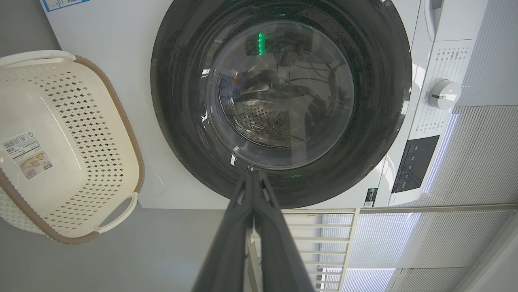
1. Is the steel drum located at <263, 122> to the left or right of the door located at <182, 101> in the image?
right
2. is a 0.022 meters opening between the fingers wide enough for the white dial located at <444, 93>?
nope
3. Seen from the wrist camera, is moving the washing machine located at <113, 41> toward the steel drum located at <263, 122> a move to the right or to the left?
right
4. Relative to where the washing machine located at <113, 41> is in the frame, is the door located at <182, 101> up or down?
down
